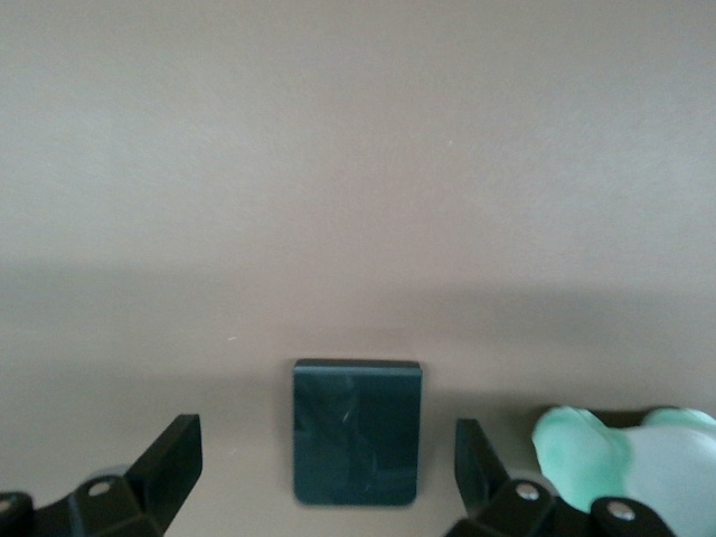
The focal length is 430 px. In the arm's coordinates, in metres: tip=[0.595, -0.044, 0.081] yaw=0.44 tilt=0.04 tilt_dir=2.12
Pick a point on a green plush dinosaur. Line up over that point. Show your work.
Green plush dinosaur: at (657, 463)
Going straight down, the gripper lands at: (340, 367)
Error right in the image ~ 0.140 m
Error up in the image ~ -0.029 m
Image right, in the arm's axes = (cos(yaw), sin(yaw)) = (cos(0.44), sin(0.44)) = (0.905, 0.426)
Image up, in the arm's axes = (-sin(yaw), cos(yaw)) = (-0.426, 0.905)
Move = error right * image right + error up * image up = 0.140 * (0.905, 0.426) + (-0.029) * (-0.426, 0.905) = (0.139, 0.033) m
New position = tip + move = (0.595, -0.044) + (0.139, 0.033) = (0.734, -0.011) m
Distance to move = sqrt(0.139**2 + 0.033**2) = 0.143 m
Lined up to begin with (within 0.02 m)? 0.143 >= 0.02, so no
